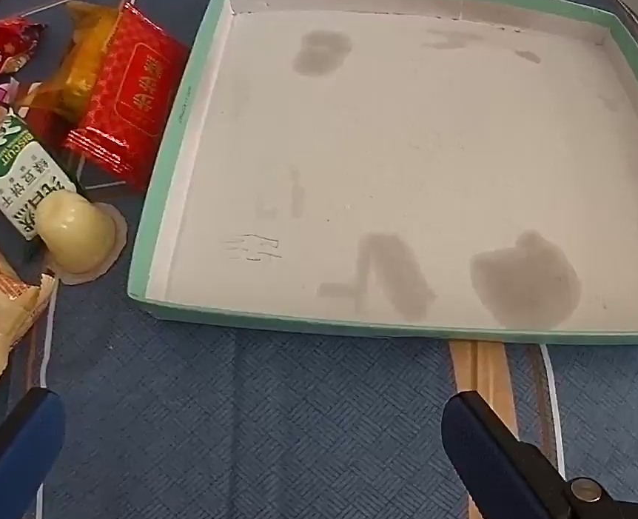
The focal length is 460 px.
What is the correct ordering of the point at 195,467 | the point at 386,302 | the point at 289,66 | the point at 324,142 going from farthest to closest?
the point at 289,66
the point at 324,142
the point at 386,302
the point at 195,467

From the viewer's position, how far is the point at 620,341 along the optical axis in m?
0.17

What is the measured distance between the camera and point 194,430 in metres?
0.18

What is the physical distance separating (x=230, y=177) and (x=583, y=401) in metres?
0.20

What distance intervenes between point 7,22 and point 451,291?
1.178 feet

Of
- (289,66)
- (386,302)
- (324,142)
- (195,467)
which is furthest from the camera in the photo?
(289,66)

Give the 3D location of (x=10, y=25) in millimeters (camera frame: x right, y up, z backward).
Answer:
(-227, 182, -253)

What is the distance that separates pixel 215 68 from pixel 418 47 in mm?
130

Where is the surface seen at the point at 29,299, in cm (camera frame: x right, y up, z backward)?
(-13.1, -1.9, -17.8)

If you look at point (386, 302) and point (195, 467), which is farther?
point (386, 302)

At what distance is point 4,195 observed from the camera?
0.640 feet

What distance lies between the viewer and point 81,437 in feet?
0.57

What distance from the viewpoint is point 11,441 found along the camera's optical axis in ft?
0.23

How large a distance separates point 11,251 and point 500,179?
0.27 metres

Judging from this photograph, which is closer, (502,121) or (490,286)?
(490,286)

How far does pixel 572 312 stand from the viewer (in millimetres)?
193

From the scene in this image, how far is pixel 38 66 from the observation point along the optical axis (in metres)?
0.29

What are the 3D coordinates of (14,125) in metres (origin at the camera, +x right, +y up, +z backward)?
(-0.159, 0.073, -0.194)

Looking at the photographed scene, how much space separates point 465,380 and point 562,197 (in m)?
0.11

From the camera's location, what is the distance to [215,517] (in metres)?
0.16

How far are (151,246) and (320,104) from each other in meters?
0.12

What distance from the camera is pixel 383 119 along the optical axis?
240 millimetres

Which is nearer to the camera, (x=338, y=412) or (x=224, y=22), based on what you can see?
(x=338, y=412)
